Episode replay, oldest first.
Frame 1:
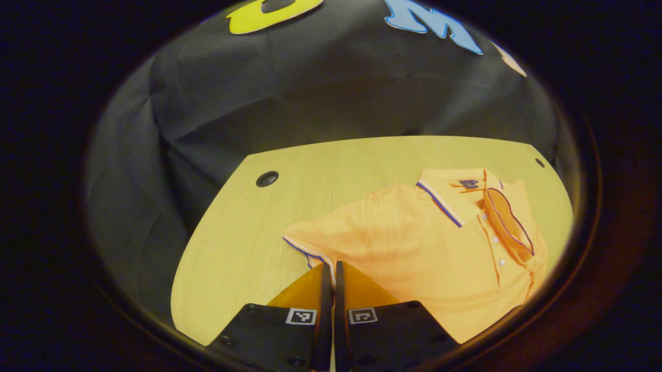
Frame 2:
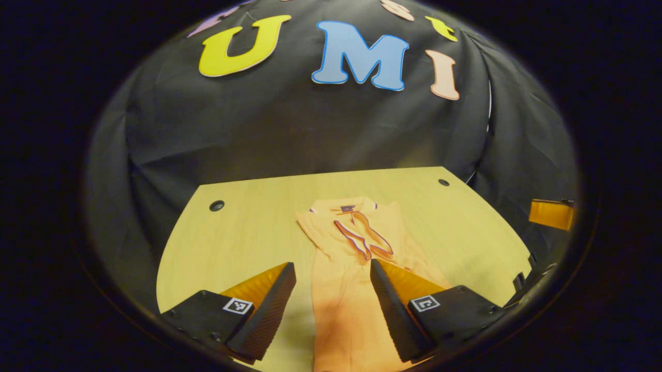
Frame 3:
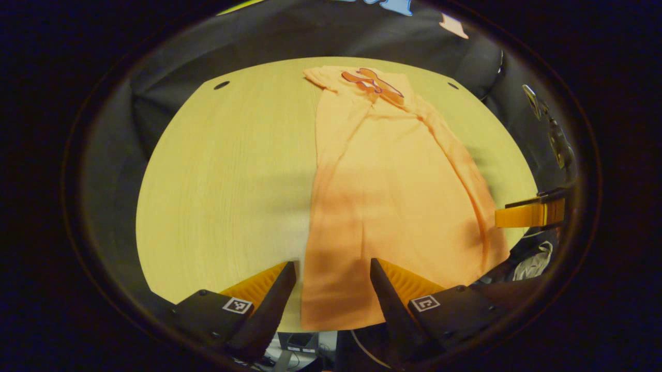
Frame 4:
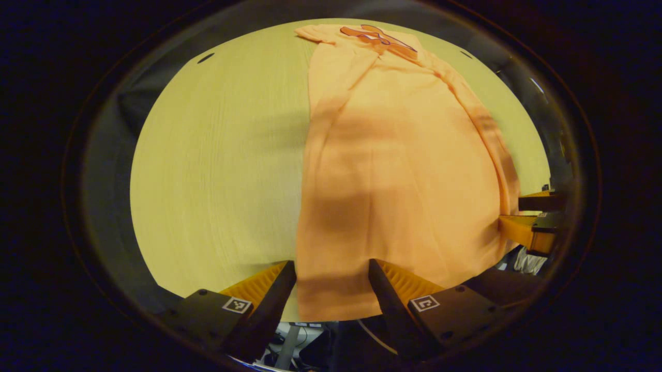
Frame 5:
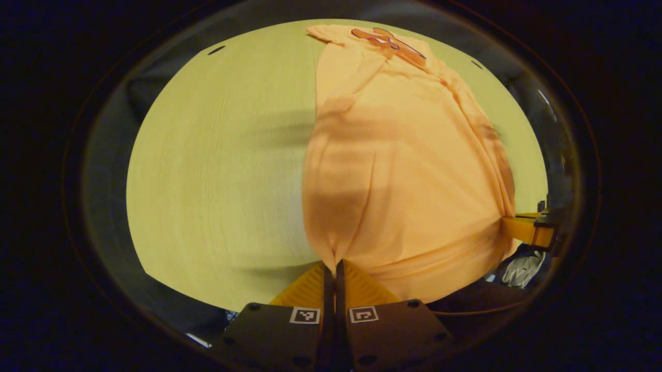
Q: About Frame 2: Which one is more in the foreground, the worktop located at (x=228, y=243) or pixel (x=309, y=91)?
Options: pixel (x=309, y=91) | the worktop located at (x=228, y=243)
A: the worktop located at (x=228, y=243)
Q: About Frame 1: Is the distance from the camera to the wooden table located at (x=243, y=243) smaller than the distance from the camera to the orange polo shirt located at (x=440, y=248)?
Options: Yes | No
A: No
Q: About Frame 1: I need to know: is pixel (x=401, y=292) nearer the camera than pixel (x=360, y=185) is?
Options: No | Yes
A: Yes
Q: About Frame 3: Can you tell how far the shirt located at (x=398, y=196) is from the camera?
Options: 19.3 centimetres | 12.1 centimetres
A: 19.3 centimetres
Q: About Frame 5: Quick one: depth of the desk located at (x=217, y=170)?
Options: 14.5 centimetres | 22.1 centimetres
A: 14.5 centimetres
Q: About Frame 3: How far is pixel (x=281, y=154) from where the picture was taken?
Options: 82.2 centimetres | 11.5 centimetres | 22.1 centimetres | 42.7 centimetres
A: 22.1 centimetres
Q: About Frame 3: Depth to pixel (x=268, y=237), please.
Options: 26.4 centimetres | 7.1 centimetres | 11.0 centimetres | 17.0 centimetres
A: 17.0 centimetres
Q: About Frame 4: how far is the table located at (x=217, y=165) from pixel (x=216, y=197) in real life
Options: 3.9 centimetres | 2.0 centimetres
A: 3.9 centimetres
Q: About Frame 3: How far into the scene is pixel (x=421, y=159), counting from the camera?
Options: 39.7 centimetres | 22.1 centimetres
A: 22.1 centimetres
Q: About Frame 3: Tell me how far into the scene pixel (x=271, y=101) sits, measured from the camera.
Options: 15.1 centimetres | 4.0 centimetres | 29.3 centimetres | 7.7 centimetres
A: 29.3 centimetres
